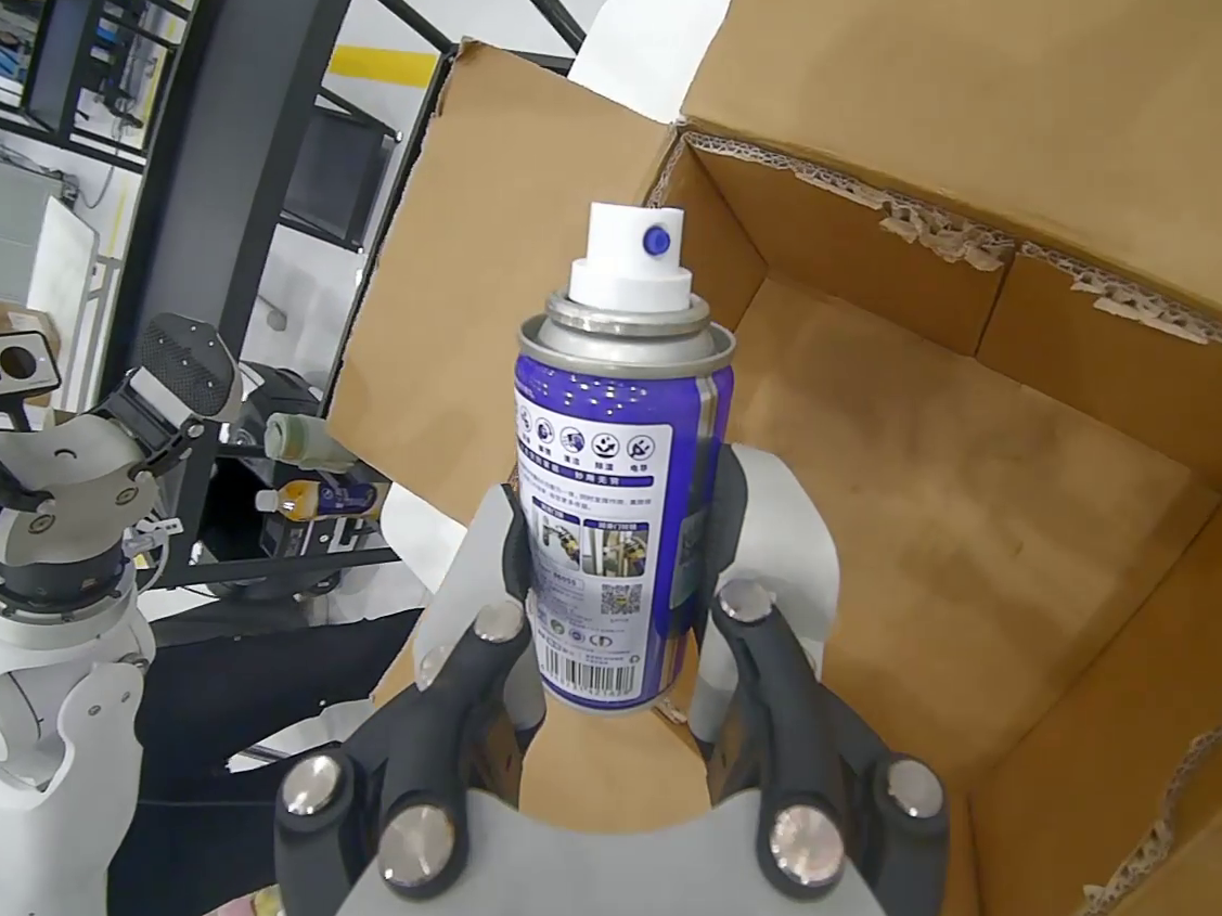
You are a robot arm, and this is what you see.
width across the spray can ... 4cm
the spray can depth ... 9cm
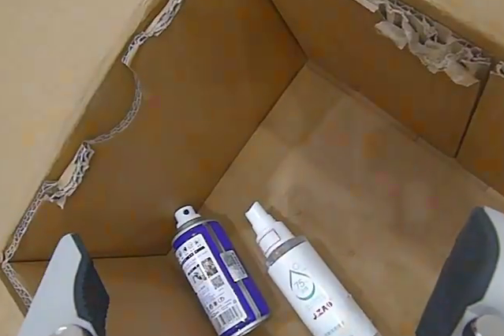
width across the blue spray can ... 4cm
the blue spray can depth ... 29cm
